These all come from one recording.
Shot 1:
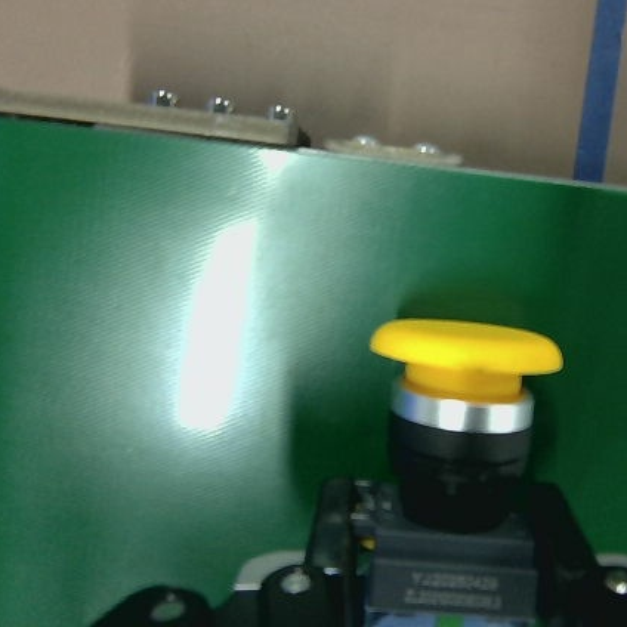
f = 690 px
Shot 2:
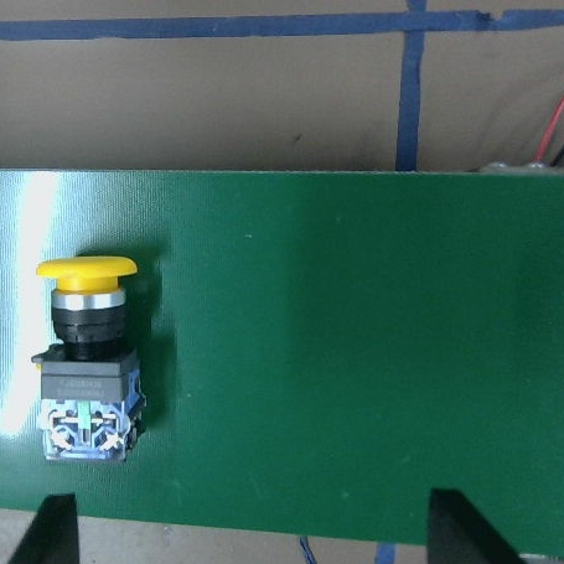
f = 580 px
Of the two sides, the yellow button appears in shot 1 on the right.
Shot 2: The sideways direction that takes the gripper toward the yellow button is left.
